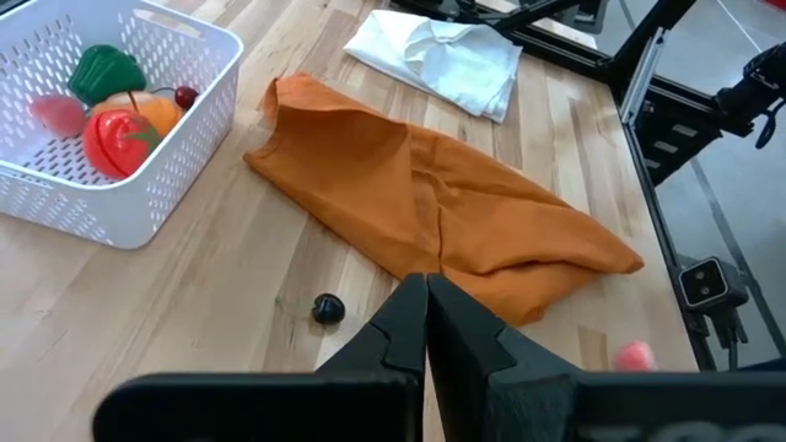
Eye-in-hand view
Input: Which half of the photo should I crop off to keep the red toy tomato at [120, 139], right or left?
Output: right
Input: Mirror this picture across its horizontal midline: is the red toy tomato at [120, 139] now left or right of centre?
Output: left
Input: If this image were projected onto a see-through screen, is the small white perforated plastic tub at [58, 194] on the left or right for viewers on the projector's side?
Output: left
